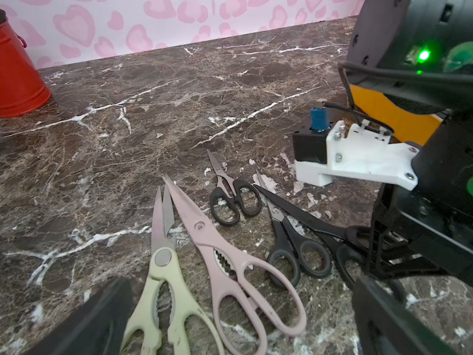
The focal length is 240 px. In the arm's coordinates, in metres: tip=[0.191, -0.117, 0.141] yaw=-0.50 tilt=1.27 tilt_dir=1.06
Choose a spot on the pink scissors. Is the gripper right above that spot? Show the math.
Pink scissors: pixel (202, 232)
Where the gripper would land: (232, 350)
Offset right in the image: about -0.034 m
Offset up in the image: about 0.092 m
Image right, in the arm's axes = (cos(yaw), sin(yaw)) = (cos(-0.50), sin(-0.50)) = (0.878, -0.479)
Image up, in the arm's axes = (-sin(yaw), cos(yaw)) = (0.479, 0.878)
Move = offset right * image right + offset up * image up = -0.034 * (0.878, -0.479) + 0.092 * (0.479, 0.878) = (0.014, 0.097) m
Goal = tip + move = (0.191, -0.117) + (0.014, 0.097) = (0.205, -0.020) m
Length of the move = sqrt(0.014^2 + 0.097^2) = 0.098 m
Lined up (within 0.02 m)? 0.098 >= 0.02, so no
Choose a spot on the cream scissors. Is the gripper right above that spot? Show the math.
Cream scissors: pixel (165, 268)
Where the gripper would land: (232, 350)
Offset right in the image: about -0.064 m
Offset up in the image: about 0.054 m
Image right, in the arm's axes = (cos(yaw), sin(yaw)) = (cos(-0.50), sin(-0.50)) = (0.878, -0.479)
Image up, in the arm's axes = (-sin(yaw), cos(yaw)) = (0.479, 0.878)
Move = offset right * image right + offset up * image up = -0.064 * (0.878, -0.479) + 0.054 * (0.479, 0.878) = (-0.030, 0.078) m
Goal = tip + move = (0.191, -0.117) + (-0.030, 0.078) = (0.161, -0.039) m
Length of the move = sqrt((-0.030)^2 + 0.078^2) = 0.084 m
Lined up (within 0.02 m)? 0.084 >= 0.02, so no
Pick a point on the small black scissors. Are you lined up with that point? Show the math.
Small black scissors: pixel (237, 185)
Where the gripper would land: (232, 350)
Offset right in the image: about 0.002 m
Offset up in the image: about 0.150 m
Image right, in the arm's axes = (cos(yaw), sin(yaw)) = (cos(-0.50), sin(-0.50)) = (0.878, -0.479)
Image up, in the arm's axes = (-sin(yaw), cos(yaw)) = (0.479, 0.878)
Move = offset right * image right + offset up * image up = 0.002 * (0.878, -0.479) + 0.150 * (0.479, 0.878) = (0.074, 0.131) m
Goal = tip + move = (0.191, -0.117) + (0.074, 0.131) = (0.265, 0.014) m
Length of the move = sqrt(0.074^2 + 0.131^2) = 0.150 m
Lined up (within 0.02 m)? 0.150 >= 0.02, so no
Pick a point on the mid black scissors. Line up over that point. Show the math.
Mid black scissors: pixel (331, 233)
Where the gripper would land: (232, 350)
Offset right in the image: about 0.102 m
Offset up in the image: about 0.092 m
Image right, in the arm's axes = (cos(yaw), sin(yaw)) = (cos(-0.50), sin(-0.50)) = (0.878, -0.479)
Image up, in the arm's axes = (-sin(yaw), cos(yaw)) = (0.479, 0.878)
Move = offset right * image right + offset up * image up = 0.102 * (0.878, -0.479) + 0.092 * (0.479, 0.878) = (0.134, 0.032) m
Goal = tip + move = (0.191, -0.117) + (0.134, 0.032) = (0.325, -0.085) m
Length of the move = sqrt(0.134^2 + 0.032^2) = 0.138 m
Lined up to begin with (within 0.02 m)? 0.138 >= 0.02, so no
